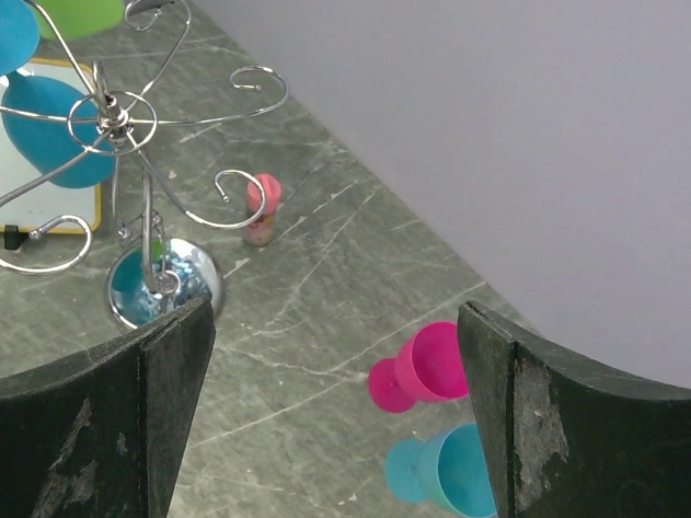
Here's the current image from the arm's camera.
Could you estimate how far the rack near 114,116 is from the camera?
It's about 0.290 m away.
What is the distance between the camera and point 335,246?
Maybe 0.672 m.
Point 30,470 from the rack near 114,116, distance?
Looks like 0.282 m.
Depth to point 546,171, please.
Its depth is about 0.524 m.
